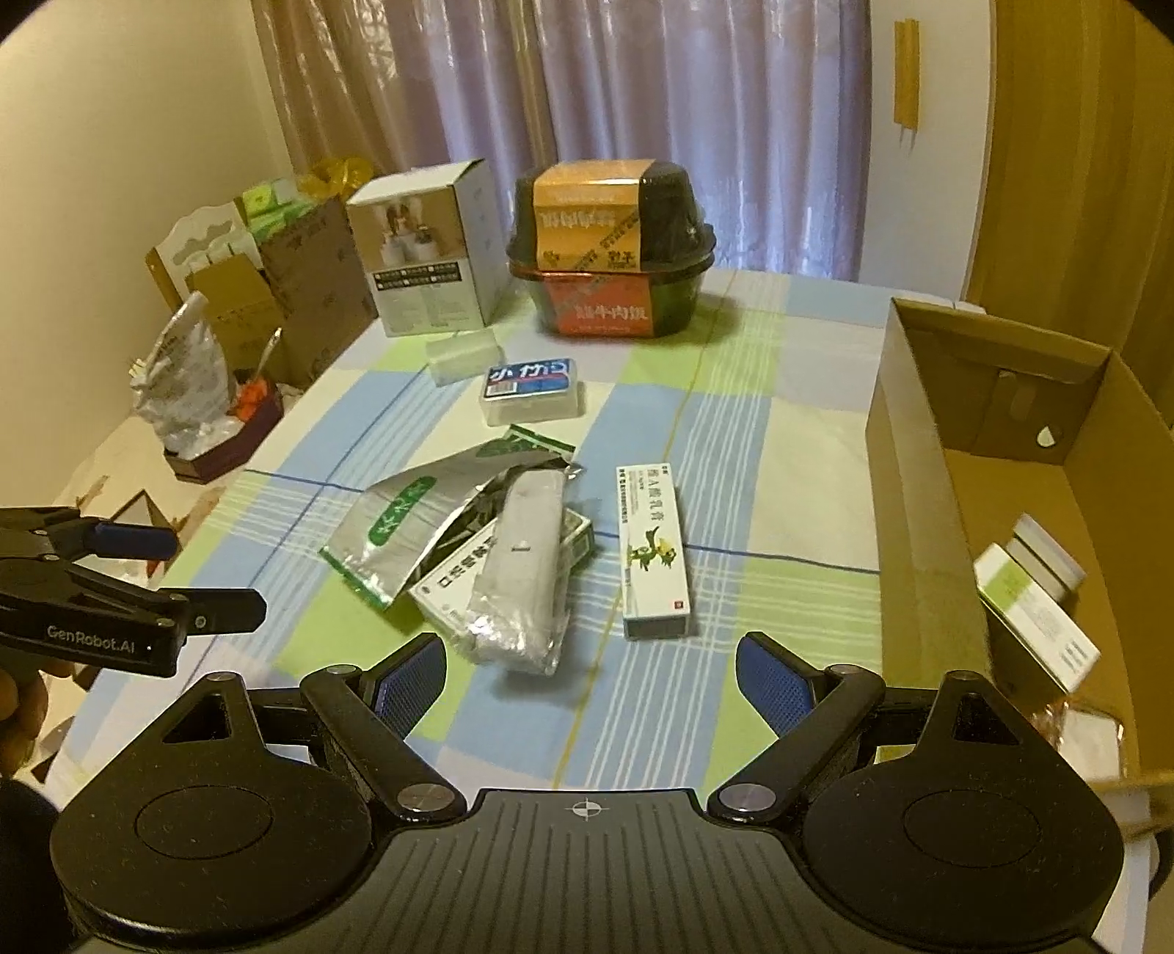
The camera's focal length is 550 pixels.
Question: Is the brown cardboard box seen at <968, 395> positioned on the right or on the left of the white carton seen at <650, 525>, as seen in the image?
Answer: right

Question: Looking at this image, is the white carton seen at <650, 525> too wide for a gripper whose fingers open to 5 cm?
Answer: no

